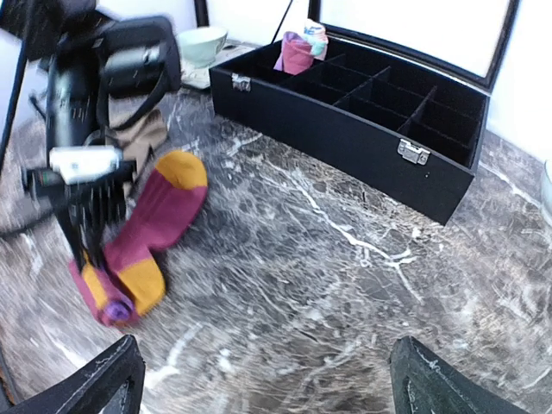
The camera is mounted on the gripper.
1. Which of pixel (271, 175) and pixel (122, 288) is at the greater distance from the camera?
pixel (271, 175)
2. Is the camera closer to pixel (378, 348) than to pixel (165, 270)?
Yes.
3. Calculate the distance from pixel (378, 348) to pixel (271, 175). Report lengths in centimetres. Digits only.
21.3
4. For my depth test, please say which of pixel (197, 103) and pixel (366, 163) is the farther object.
pixel (197, 103)
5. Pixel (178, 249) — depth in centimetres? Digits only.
26.9
